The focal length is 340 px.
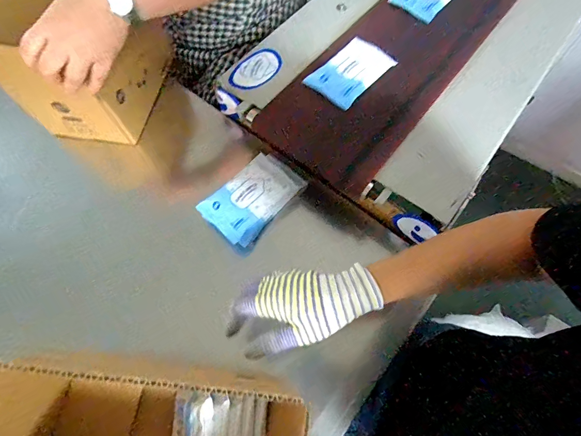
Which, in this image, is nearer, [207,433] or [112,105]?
[207,433]

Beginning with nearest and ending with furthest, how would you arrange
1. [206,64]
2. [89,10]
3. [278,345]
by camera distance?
1. [278,345]
2. [89,10]
3. [206,64]

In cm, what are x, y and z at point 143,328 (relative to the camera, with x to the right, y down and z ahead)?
(-33.3, 25.1, 77.7)

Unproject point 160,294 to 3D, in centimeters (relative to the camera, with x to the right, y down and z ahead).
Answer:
(-30.7, 18.1, 81.3)

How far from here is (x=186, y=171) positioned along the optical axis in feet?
2.743

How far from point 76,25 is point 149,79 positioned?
0.713 feet

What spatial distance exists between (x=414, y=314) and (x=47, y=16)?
1.982ft

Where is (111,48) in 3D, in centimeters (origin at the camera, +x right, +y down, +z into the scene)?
(-23.7, -22.4, 45.4)

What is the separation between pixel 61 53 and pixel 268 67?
11.96 inches

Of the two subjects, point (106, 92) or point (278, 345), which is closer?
point (278, 345)

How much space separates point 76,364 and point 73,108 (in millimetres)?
488

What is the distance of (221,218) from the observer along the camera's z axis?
0.507m

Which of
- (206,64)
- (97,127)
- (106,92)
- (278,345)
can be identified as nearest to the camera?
(278,345)

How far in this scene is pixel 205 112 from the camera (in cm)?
80.9

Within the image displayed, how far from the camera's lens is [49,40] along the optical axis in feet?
1.412

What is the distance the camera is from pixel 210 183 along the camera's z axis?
0.857 metres

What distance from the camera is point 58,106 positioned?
0.570m

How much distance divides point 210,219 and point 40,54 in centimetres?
29.8

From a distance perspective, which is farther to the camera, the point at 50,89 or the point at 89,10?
the point at 50,89

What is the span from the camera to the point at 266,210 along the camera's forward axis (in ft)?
1.669

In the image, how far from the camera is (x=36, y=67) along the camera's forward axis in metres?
0.445

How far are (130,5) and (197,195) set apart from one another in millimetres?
471

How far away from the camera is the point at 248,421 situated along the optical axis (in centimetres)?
35.4
